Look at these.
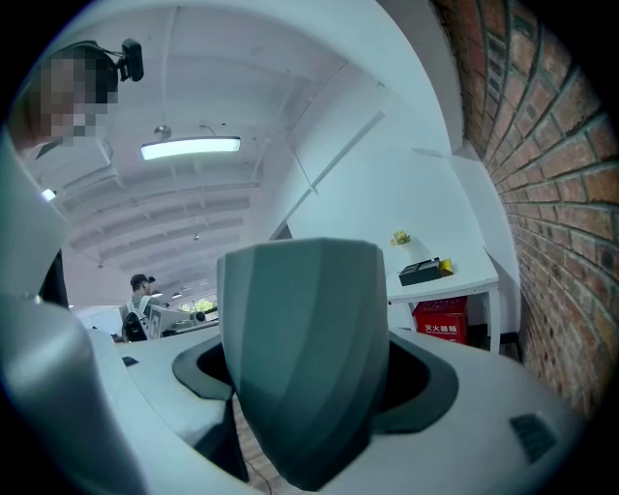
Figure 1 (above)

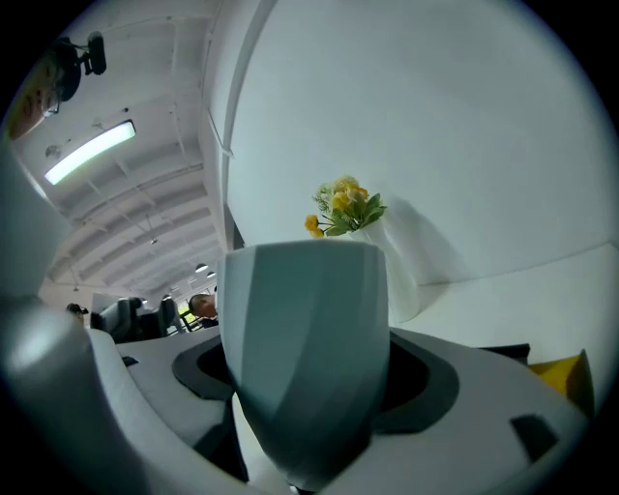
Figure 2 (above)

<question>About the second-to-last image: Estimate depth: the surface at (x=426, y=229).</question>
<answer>3.3 ft</answer>
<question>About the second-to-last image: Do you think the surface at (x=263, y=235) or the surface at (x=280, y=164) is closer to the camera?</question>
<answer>the surface at (x=280, y=164)</answer>
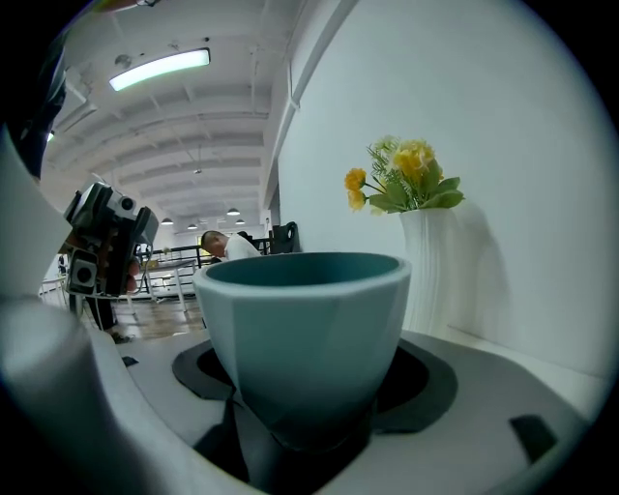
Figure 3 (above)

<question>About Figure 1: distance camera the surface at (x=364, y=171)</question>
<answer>4.4 ft</answer>
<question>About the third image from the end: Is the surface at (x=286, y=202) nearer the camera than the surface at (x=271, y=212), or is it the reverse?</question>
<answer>the surface at (x=286, y=202)</answer>
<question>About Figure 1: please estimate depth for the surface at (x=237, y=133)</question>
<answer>5.9 ft</answer>
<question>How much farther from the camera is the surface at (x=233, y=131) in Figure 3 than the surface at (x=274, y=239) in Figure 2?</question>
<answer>4.9 ft</answer>
